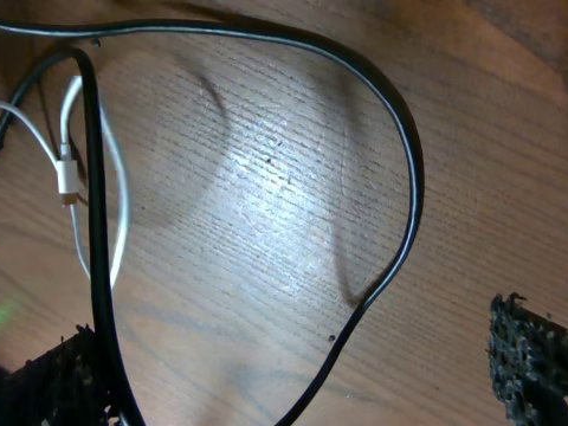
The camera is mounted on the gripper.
**Question:** Which is more close to camera, the point at column 28, row 18 or the point at column 188, row 374?
**Answer:** point at column 28, row 18

**Question:** The point at column 542, row 303 is how far from the camera in cm? Round it. Just the number.
**Answer:** 17

**Question:** Please tell me the depth of the point at column 208, row 82 as seen from the camera. Report lengths in cm. Round it. Just the number.
**Answer:** 16

**Question:** Find which of the point at column 346, row 199 and the point at column 21, row 310 lies farther from the camera.
**Answer:** point at column 21, row 310

**Question:** Distance of the point at column 188, row 374 relative to the point at column 75, row 165 in cm? Round it. Just the number.
**Answer:** 16

**Question:** Using depth, how far is the point at column 28, row 18 from the point at column 208, row 82 in cm? Round it. Just the number.
**Answer:** 9

**Question:** Give me the range from the camera to the point at column 75, row 165. Report lengths in cm. Round it. Just the number.
**Answer:** 20

**Question:** Find the real distance, not the image one, between the point at column 542, row 303 and the point at column 21, row 310. Report lengths in cm. Round it. Just the number.
**Answer:** 33

